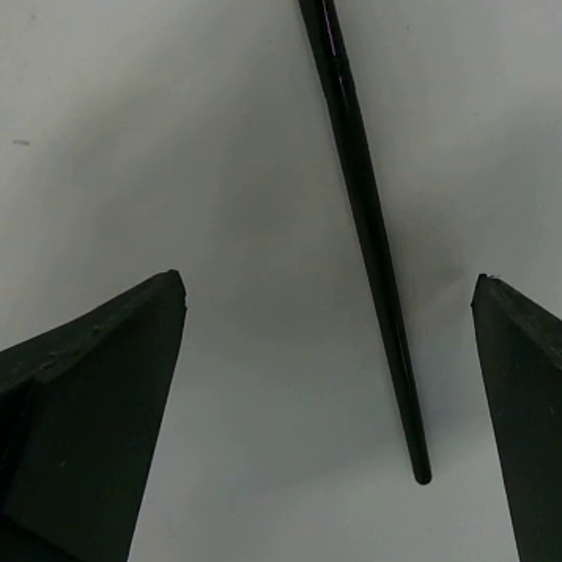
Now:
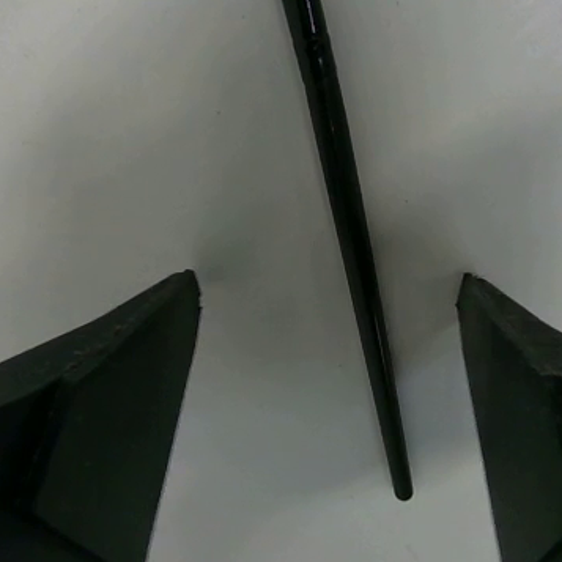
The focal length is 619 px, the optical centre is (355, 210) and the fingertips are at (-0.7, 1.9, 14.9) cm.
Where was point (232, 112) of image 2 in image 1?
[260, 125]
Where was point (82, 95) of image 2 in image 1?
[122, 110]
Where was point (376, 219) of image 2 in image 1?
[393, 220]
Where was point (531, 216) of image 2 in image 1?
[537, 213]
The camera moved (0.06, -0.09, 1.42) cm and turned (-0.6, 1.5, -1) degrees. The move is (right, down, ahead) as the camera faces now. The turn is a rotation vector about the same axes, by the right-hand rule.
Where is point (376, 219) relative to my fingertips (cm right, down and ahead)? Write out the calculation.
In image 1: (393, 220)
Lens distortion: small
Without the rotation = (393, 220) rotated by (0.6, -1.5, 1) degrees = (377, 214)
Parallax in y = 214 - 219 = -5 px, too small to triangulate
Depth: about 14.5 cm
Right of the camera = (x - centre x) * depth / focal length = (376 - 355) * 14.5 / 619 = 0.5 cm
Down from the camera = (y - centre y) * depth / focal length = (219 - 210) * 14.5 / 619 = 0.2 cm
Offset = (right, down, depth) - fingertips = (0.5, 0.2, 14.5) - (-0.7, 1.9, 14.9) = (1.2, -1.7, -0.4) cm
Would the fingertips close on that exact spot? maybe
